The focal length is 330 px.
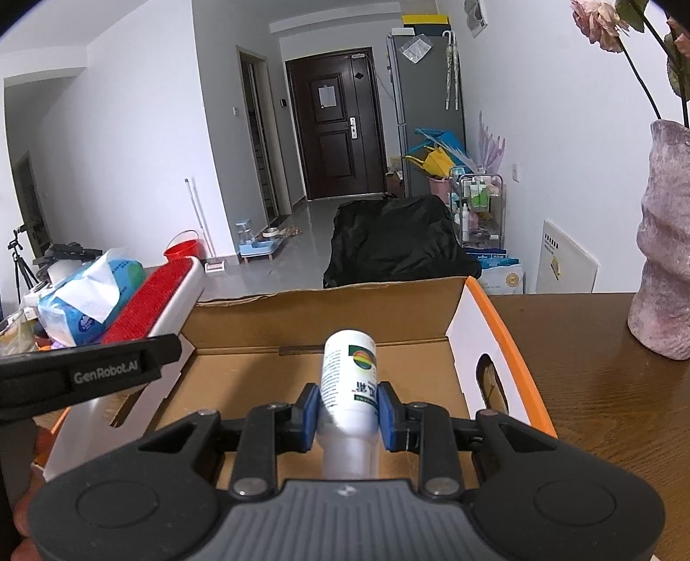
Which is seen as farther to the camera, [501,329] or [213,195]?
[213,195]

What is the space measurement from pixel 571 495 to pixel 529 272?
1.535 meters

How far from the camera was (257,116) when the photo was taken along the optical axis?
10.737ft

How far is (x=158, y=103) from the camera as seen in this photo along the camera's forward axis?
6.955 feet

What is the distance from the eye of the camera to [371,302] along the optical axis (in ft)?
0.986

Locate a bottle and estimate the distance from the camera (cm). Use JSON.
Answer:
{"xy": [349, 373], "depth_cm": 13.3}

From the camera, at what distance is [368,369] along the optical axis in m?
0.139

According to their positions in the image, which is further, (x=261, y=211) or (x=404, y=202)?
(x=261, y=211)

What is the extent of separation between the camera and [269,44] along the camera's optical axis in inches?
132.31

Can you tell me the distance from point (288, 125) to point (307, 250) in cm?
231.2

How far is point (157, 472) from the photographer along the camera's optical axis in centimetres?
5.0

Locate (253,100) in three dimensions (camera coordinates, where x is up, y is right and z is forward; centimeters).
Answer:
(205.3, -102.1, 318.8)

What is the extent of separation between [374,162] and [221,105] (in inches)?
94.81

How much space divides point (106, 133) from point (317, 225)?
96.07 inches

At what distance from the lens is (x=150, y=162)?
2362 millimetres

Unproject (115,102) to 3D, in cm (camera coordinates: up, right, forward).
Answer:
(170.5, -207.9, 210.5)

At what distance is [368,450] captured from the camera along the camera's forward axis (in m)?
0.109

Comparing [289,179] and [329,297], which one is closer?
[329,297]
